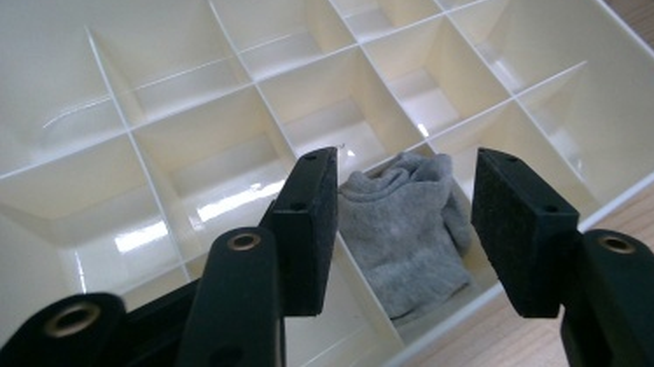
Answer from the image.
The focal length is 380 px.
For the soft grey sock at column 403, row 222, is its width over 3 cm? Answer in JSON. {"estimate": true}
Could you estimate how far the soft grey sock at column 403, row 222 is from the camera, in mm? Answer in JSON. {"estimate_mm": 158}
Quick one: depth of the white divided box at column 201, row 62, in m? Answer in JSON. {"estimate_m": 0.235}
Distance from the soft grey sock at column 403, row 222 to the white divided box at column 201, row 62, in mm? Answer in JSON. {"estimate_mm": 167}
